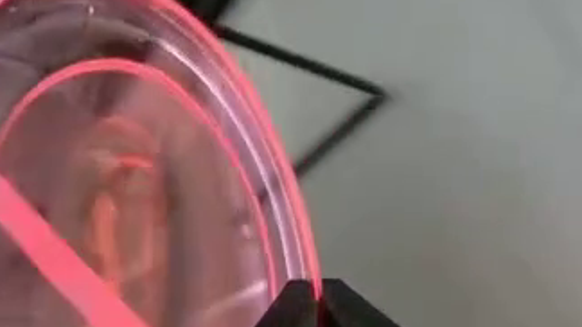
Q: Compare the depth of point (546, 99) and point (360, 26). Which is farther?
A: Point (360, 26) sits farther back.
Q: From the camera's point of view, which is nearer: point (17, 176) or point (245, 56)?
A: point (17, 176)
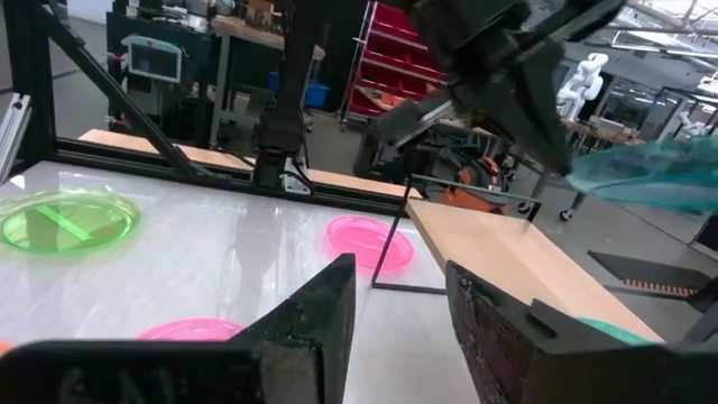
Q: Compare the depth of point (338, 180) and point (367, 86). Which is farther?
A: Point (367, 86) sits farther back.
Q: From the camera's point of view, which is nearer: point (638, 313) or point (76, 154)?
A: point (76, 154)
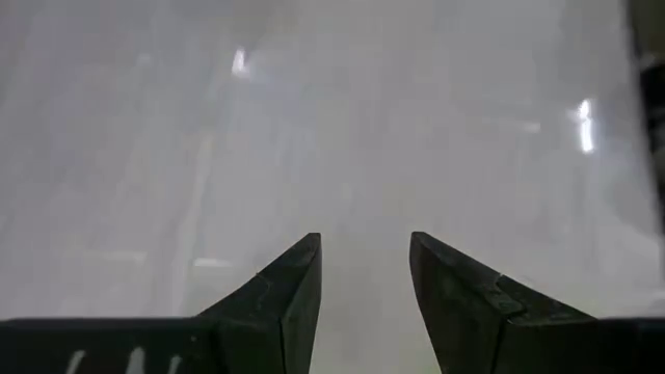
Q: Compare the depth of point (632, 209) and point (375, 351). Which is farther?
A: Point (632, 209) sits farther back.
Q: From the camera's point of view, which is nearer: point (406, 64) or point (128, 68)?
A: point (128, 68)
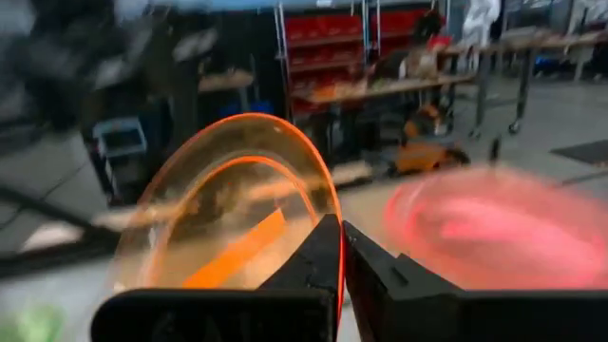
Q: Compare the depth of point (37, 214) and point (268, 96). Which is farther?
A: Point (268, 96) sits farther back.
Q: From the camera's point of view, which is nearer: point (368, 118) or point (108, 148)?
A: point (108, 148)
